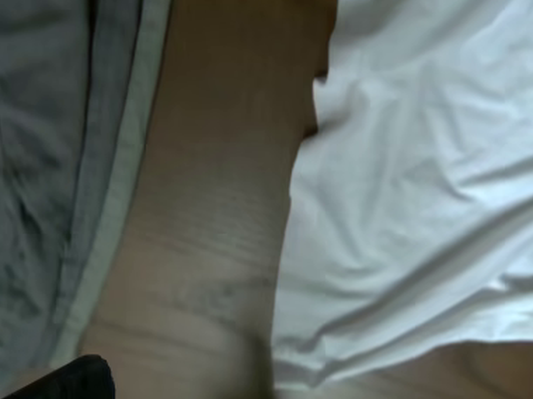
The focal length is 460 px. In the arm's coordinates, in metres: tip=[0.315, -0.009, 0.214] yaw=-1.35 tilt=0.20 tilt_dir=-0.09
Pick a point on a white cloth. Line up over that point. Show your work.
White cloth: pixel (532, 179)
Going straight down, the gripper lands at: (307, 181)
Offset right in the image ≈ 0.156 m
Offset up in the image ≈ 0.002 m
Image right, in the arm's axes = (cos(yaw), sin(yaw)) = (cos(-1.35), sin(-1.35)) = (0.219, -0.976)
Image up, in the arm's axes = (-sin(yaw), cos(yaw)) = (0.976, 0.219)
Move = offset right × image right + offset up × image up = 0.156 × (0.219, -0.976) + 0.002 × (0.976, 0.219) = (0.036, -0.152) m
Target = tip + move = (0.315, -0.009) + (0.036, -0.152) = (0.351, -0.161) m
Distance to move = √(0.036² + (-0.152)²) = 0.156 m
Lined up before the move (within 0.02 m)? 0.156 ≥ 0.02, so no
